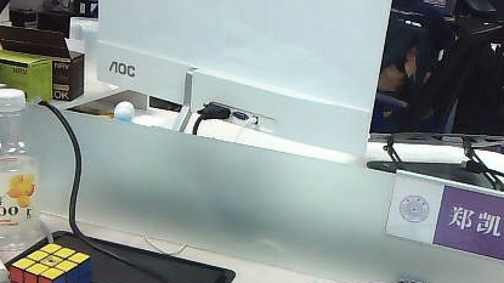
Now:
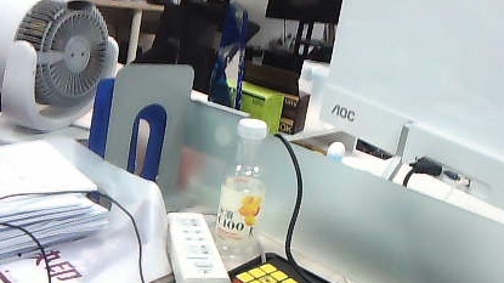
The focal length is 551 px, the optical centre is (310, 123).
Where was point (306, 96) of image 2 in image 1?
[79, 57]
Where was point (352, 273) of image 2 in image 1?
[153, 231]
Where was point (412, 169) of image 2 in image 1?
[200, 116]
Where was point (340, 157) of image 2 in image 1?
[130, 117]
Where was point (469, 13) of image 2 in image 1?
out of view
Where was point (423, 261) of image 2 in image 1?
[220, 204]
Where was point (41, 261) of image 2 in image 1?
out of view
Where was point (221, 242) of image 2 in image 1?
out of view
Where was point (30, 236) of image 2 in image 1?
out of view
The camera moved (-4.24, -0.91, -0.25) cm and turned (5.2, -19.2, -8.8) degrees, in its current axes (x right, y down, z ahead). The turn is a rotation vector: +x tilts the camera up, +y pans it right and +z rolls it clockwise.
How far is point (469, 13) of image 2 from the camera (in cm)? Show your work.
Match in image 1: out of view, so can't triangulate
Depth by eye ≈ 82.5 cm
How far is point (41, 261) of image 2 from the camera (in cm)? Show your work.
Match in image 1: out of view, so can't triangulate
Depth by eye ≈ 64.0 cm
